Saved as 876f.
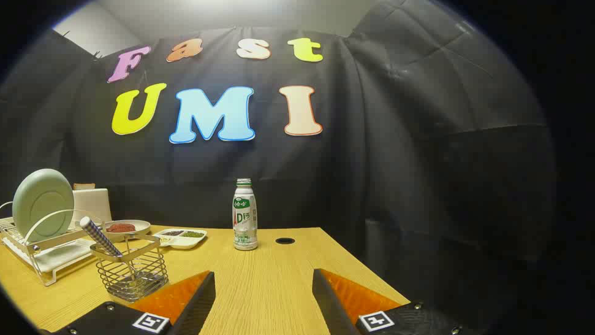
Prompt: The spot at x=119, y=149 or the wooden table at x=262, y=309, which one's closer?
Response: The wooden table at x=262, y=309.

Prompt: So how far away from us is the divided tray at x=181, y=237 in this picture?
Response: 47.0 cm.

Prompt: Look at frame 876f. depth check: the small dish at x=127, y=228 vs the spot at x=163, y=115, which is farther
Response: The spot at x=163, y=115.

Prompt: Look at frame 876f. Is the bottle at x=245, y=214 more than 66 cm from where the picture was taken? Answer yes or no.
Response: No.

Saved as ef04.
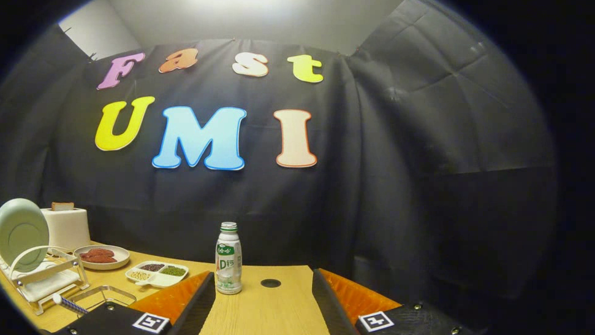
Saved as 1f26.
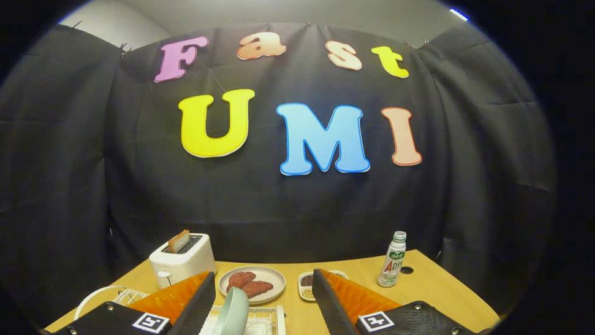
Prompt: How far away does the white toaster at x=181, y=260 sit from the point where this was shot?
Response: 36.5 cm.

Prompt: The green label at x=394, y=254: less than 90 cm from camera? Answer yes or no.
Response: Yes.

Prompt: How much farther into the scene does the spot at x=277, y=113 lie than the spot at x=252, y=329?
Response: 44.3 cm.

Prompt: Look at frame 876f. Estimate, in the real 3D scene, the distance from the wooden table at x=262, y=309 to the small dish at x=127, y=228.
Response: 59.3 cm.

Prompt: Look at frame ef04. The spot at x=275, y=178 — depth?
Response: 73.7 cm.

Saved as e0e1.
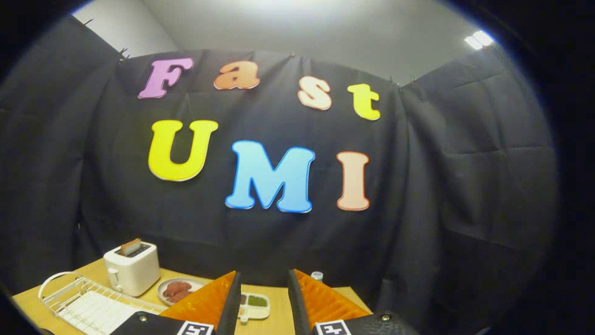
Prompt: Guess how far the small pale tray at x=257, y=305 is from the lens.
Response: 51.2 cm.

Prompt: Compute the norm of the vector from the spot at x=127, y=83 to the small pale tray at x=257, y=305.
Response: 139.1 cm.

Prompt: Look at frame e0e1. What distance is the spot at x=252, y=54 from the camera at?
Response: 93.2 cm.

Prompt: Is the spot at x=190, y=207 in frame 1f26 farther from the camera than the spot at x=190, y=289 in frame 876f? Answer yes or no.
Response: Yes.

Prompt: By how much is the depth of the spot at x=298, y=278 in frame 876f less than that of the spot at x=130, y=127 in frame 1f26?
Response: 35.6 cm.

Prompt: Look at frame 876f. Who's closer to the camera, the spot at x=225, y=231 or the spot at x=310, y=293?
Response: The spot at x=310, y=293.

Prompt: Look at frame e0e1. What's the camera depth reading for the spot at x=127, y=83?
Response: 72.5 cm.

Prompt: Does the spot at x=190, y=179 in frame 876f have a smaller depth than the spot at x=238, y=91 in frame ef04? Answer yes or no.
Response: Yes.

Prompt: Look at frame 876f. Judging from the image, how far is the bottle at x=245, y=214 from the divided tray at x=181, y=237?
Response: 22.6 cm.

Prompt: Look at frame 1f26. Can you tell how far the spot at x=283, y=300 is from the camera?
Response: 43.4 cm.

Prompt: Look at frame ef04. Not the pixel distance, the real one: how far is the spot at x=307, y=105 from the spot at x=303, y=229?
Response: 61.6 cm.

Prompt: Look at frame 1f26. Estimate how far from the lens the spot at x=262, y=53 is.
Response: 76.6 cm.

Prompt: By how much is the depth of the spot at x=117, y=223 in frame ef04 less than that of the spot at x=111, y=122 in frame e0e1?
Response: 17.0 cm.

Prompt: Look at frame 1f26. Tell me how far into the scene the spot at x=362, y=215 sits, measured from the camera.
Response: 73.4 cm.

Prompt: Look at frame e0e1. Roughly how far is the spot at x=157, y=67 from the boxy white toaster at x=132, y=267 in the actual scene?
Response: 113.0 cm.

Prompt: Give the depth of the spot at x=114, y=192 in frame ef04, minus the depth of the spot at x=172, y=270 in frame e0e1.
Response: -8.7 cm.

